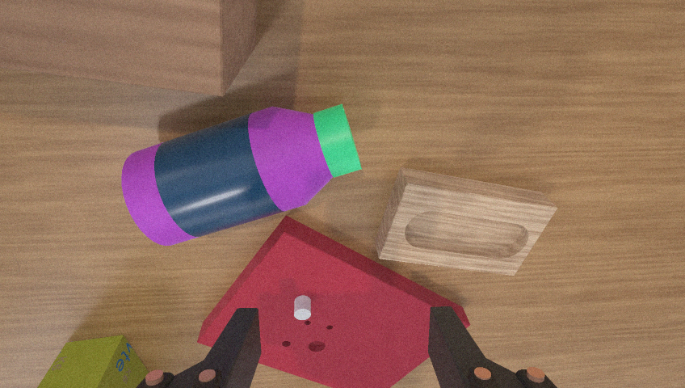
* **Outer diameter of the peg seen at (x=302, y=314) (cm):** 1 centimetre
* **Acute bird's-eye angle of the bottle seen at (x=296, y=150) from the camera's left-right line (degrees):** 17°
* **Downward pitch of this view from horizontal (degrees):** 58°
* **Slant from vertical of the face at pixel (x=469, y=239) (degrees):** 90°
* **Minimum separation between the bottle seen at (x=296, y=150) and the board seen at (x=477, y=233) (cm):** 3 centimetres
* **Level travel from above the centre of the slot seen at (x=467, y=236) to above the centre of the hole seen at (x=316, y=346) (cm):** 13 centimetres
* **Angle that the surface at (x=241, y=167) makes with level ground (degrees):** 28°
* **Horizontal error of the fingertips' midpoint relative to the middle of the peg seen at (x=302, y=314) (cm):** 6 centimetres
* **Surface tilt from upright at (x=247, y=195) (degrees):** 89°
